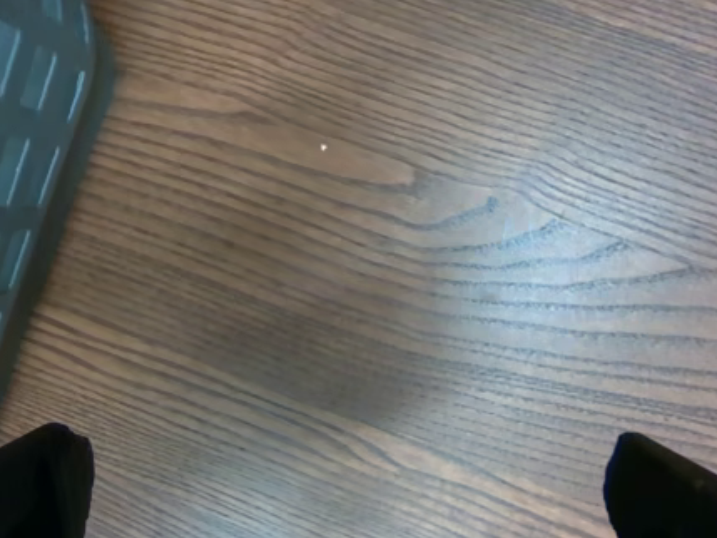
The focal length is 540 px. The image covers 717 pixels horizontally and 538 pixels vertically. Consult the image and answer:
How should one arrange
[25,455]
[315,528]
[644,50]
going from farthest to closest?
[315,528] → [644,50] → [25,455]

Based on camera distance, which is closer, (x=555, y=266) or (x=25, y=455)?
(x=25, y=455)

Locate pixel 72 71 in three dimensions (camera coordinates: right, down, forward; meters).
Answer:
(-0.109, -0.076, 0.203)

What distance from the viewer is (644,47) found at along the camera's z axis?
0.800 ft

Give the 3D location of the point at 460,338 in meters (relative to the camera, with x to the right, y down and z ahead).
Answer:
(0.047, 0.032, 0.255)

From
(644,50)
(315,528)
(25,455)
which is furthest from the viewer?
(315,528)

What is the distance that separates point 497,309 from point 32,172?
0.664 ft

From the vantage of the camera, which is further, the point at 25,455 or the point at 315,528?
the point at 315,528

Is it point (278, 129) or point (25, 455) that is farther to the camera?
point (278, 129)

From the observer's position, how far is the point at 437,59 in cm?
24.9

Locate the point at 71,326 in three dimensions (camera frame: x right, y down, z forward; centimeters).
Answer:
(-14.2, 2.9, 26.4)

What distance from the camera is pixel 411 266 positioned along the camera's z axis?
0.835 feet

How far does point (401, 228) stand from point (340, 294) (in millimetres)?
43

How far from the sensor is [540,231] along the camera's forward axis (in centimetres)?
25.1

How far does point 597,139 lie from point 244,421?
0.21m

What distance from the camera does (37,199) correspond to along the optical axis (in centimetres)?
21.2

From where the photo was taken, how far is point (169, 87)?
255 millimetres

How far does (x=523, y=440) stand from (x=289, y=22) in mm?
224

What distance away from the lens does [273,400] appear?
0.858 ft

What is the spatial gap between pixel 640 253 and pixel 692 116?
0.07 metres

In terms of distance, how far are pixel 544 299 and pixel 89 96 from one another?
0.736 ft

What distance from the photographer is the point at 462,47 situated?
9.75 inches

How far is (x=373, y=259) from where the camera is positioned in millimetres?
255
